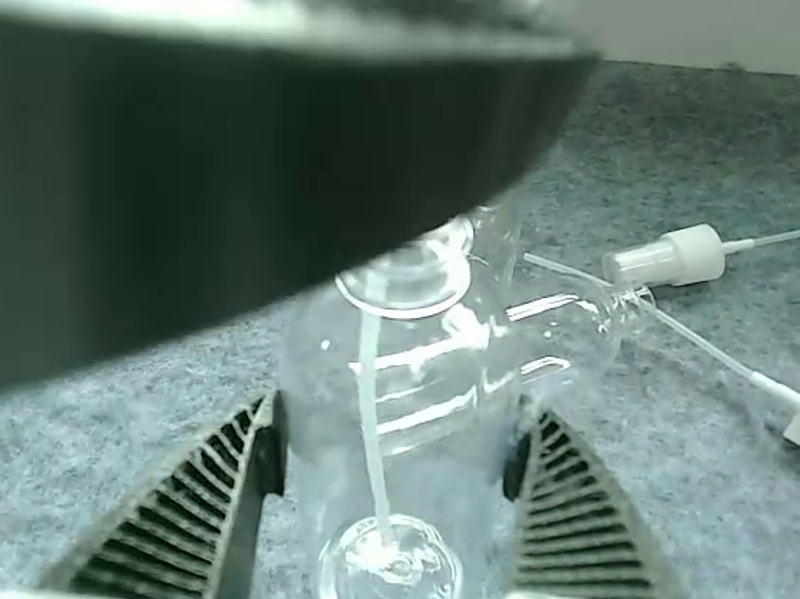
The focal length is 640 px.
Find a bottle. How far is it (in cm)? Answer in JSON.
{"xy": [403, 343], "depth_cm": 10.6}
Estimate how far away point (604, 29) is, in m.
0.416
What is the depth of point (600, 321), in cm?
26.5
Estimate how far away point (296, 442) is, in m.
0.122
